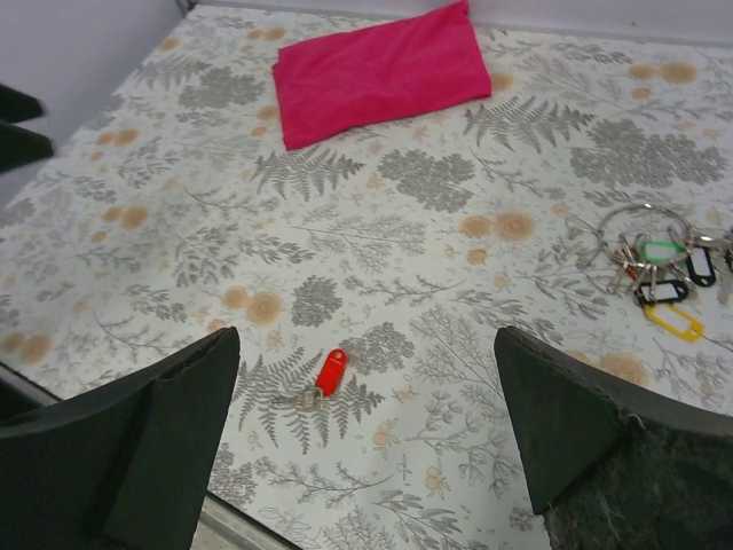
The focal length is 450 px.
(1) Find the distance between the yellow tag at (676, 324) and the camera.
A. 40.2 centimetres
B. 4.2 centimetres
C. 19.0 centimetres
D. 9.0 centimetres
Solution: A
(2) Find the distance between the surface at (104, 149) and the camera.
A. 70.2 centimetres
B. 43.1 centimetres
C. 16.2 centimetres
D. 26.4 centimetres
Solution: A
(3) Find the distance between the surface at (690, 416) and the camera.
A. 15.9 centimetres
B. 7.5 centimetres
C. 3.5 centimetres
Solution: B
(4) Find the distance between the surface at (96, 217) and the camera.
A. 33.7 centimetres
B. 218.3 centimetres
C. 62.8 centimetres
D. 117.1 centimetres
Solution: C
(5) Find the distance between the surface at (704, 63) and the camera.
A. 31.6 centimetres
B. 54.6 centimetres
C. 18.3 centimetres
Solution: B
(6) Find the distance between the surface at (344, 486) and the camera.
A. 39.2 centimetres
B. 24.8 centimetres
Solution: A
